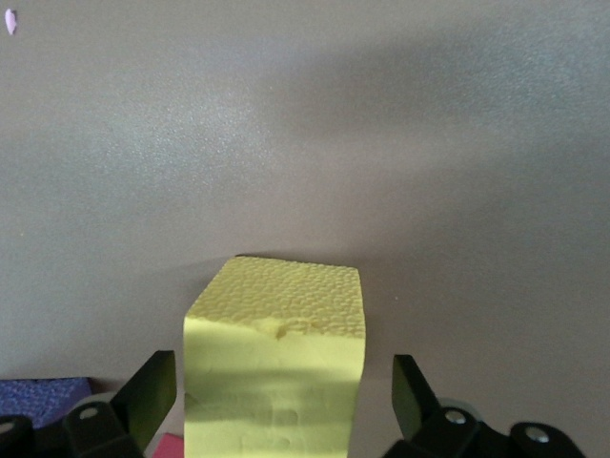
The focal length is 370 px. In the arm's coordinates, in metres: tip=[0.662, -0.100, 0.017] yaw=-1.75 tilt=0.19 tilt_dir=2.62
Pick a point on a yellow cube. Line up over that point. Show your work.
Yellow cube: at (276, 372)
Spot straight below the gripper: (284, 372)
Error right in the picture ~ 0.002 m
Error up in the picture ~ 0.028 m
Picture right, in the arm's axes = (cos(yaw), sin(yaw)) = (cos(-1.75), sin(-1.75)) = (-0.178, -0.984)
Picture up, in the arm's axes = (-sin(yaw), cos(yaw)) = (0.984, -0.178)
Move = error right * picture right + error up * picture up = 0.002 * (-0.178, -0.984) + 0.028 * (0.984, -0.178) = (0.027, -0.007) m
Goal = tip + move = (0.662, -0.100) + (0.027, -0.007) = (0.689, -0.107) m
Length of the move = sqrt(0.027**2 + (-0.007)**2) = 0.028 m
Already lined up (within 0.02 m)? 0.028 >= 0.02, so no
